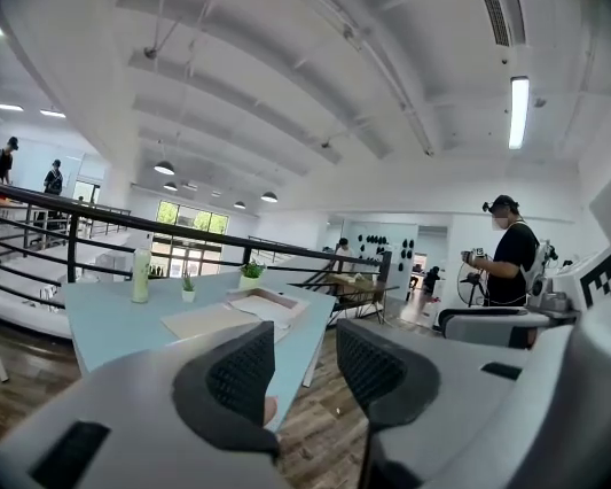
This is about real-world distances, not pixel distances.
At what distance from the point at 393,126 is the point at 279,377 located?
4.16m

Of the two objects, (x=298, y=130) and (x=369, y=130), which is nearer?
(x=369, y=130)

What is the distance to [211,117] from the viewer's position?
3528 mm

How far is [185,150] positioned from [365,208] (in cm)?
588.1

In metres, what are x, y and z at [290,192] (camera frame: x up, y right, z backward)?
(1.996, -0.571, -6.425)

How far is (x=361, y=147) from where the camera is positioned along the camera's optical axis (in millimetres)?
3921

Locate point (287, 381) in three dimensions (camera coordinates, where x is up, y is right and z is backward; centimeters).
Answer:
(-32.0, -4.3, -34.5)

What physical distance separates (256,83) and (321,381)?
4.46 m

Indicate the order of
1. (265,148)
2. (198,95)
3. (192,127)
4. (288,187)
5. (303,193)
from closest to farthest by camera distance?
(198,95), (192,127), (265,148), (303,193), (288,187)

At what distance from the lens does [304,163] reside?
5505mm

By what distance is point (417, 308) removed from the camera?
4.08 meters

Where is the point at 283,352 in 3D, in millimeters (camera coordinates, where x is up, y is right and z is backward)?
(-316, -63, -458)

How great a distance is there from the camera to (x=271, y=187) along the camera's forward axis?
7172 millimetres

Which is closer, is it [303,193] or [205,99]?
[205,99]

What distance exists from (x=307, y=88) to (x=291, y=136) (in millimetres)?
1646

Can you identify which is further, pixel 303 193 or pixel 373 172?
pixel 303 193

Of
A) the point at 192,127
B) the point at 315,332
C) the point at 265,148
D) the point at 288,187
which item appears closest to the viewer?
the point at 315,332

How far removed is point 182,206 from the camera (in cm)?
589.5

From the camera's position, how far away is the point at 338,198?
15.669 feet

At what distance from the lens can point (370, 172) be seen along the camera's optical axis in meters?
4.17

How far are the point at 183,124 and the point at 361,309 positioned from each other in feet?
19.75

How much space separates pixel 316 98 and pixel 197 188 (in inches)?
225.76

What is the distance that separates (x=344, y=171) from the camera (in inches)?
189.30
